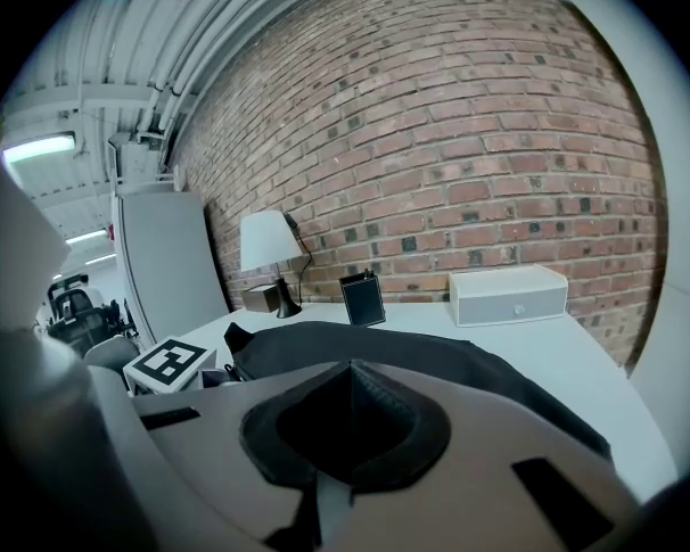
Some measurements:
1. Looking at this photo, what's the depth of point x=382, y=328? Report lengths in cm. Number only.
39.3
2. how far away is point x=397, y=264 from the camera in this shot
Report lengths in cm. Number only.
50.2
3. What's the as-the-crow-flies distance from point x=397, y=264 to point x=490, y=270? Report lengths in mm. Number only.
264
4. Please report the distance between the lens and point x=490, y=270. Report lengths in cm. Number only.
38.0
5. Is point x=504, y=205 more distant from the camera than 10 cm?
Yes
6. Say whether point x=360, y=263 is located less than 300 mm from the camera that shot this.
No
